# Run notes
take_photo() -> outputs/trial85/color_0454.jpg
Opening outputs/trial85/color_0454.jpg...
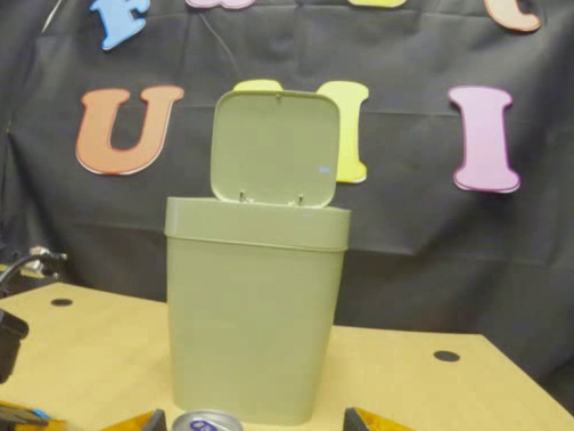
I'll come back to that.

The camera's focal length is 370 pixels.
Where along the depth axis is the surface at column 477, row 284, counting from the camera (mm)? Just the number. 766
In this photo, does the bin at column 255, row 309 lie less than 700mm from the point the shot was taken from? yes
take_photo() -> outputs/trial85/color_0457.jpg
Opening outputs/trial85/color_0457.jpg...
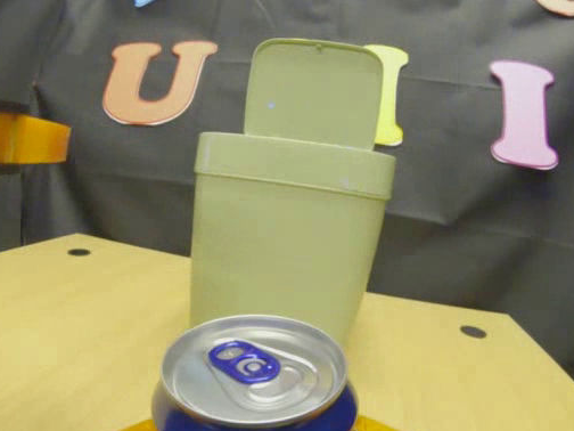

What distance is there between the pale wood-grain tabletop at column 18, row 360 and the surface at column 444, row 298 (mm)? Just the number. 831
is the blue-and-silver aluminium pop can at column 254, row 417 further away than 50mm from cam yes
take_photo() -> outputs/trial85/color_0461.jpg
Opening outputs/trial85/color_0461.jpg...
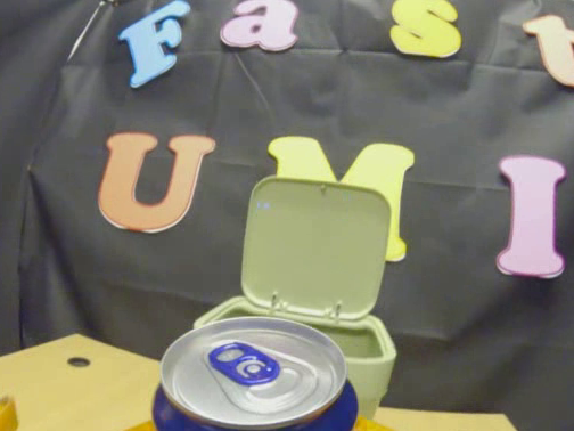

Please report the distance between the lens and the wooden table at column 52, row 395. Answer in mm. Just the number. 506
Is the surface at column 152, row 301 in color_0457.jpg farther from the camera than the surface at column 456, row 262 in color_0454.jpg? no
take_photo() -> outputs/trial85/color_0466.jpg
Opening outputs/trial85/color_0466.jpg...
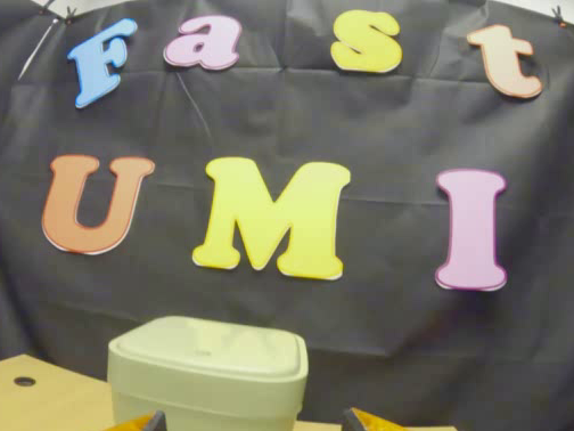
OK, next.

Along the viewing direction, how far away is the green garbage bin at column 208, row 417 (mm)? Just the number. 283
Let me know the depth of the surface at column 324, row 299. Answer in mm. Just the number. 784
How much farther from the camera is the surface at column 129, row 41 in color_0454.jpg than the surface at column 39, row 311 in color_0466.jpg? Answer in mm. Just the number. 170
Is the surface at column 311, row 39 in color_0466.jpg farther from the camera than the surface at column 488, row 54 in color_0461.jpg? yes
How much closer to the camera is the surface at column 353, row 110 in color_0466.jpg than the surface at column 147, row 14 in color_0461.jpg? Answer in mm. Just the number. 137
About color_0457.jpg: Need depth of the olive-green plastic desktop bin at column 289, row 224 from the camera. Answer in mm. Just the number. 346
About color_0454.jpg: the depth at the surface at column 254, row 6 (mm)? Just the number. 925
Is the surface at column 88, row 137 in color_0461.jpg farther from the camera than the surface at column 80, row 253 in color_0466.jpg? yes
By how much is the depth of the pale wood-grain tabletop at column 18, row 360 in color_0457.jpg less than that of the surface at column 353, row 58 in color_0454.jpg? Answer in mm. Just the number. 570
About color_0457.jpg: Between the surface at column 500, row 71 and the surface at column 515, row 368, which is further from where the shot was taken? surface at column 500, row 71
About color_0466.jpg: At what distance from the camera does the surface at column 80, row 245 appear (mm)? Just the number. 818
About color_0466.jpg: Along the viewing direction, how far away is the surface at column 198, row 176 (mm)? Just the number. 879
